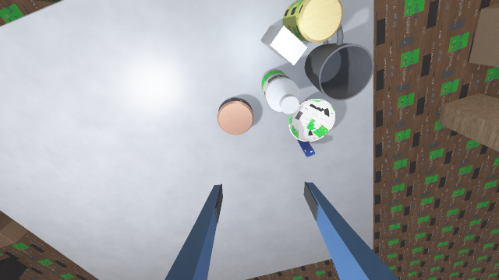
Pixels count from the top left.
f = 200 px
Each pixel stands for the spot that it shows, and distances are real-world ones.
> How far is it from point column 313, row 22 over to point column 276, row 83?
~10.4 centimeters
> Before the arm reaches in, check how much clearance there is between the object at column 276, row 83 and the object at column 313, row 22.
~6.6 centimeters
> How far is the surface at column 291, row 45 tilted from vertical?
~90°
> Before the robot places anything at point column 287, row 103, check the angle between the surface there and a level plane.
~1°
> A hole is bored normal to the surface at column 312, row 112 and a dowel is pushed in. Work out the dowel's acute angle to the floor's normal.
~0°
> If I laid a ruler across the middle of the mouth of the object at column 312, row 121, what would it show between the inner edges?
~10.6 centimeters
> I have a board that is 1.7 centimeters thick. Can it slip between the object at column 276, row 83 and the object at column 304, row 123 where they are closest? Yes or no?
yes
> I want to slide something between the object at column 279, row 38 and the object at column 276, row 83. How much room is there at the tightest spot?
~2.6 centimeters
